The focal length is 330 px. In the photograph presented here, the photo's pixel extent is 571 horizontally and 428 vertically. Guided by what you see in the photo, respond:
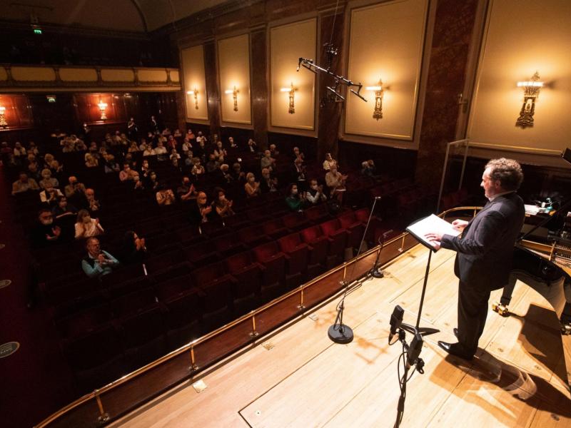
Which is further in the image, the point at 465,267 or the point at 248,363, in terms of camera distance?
the point at 248,363

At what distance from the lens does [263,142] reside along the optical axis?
1409 centimetres

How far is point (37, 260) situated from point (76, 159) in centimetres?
748

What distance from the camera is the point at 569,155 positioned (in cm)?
317

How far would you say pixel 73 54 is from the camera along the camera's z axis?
1603cm

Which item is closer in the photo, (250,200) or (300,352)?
(300,352)

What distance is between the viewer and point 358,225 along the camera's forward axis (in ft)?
19.1

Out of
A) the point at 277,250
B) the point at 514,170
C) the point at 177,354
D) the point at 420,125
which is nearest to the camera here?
the point at 514,170

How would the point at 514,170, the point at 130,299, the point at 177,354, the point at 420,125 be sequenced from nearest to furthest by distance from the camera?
the point at 514,170
the point at 177,354
the point at 130,299
the point at 420,125

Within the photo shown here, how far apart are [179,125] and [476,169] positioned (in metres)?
15.6

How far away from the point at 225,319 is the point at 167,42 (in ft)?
60.9

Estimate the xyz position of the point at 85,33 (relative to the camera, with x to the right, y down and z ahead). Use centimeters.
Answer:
(-1027, -927, 1641)

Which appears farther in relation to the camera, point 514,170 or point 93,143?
point 93,143

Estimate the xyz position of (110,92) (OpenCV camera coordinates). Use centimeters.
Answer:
(-871, -606, 1601)

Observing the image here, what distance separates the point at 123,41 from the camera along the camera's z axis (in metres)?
17.6

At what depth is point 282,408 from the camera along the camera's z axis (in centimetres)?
259

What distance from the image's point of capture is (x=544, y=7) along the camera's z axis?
7.00 metres

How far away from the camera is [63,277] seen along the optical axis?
399 centimetres

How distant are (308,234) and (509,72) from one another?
6.25m

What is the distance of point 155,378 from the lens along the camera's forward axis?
9.54 ft

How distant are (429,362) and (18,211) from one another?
7.31 metres

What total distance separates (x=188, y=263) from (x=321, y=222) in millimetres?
2760

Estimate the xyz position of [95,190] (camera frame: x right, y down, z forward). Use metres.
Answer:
(-4.51, -0.57, 7.63)
